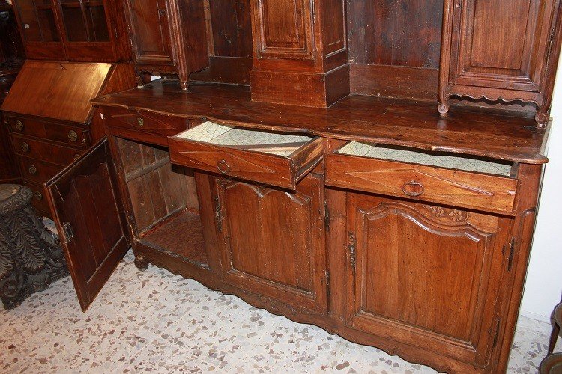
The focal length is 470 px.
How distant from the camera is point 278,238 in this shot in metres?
2.12

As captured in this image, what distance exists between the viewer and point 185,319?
2457 millimetres

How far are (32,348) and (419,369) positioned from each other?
1863 mm

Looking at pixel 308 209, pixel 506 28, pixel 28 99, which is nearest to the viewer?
pixel 506 28

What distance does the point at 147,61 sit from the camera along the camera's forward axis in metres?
2.64

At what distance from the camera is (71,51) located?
2990mm

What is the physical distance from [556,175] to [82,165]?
218 centimetres

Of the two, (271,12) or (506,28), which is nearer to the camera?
(506,28)

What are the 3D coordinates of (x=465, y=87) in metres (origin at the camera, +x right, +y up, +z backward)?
(0.70, 0.38, -1.77)

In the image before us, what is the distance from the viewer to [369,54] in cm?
218

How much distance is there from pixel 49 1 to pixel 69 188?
1448 millimetres

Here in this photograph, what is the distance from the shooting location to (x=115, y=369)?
85.4 inches

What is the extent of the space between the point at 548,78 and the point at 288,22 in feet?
3.38

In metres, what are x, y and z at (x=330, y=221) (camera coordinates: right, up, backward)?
(0.20, -0.14, -1.92)

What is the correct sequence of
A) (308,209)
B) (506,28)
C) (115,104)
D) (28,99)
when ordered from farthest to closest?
(28,99) → (115,104) → (308,209) → (506,28)

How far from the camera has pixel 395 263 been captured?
1.84 m

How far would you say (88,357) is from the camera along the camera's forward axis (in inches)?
88.7

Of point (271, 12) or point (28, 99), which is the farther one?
point (28, 99)

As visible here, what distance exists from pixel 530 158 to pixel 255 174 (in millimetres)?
900

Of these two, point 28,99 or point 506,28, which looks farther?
point 28,99

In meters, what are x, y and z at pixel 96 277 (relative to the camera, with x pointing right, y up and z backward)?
(-0.95, -0.47, -2.42)

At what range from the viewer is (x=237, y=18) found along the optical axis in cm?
248

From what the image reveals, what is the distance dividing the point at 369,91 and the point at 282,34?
0.49m
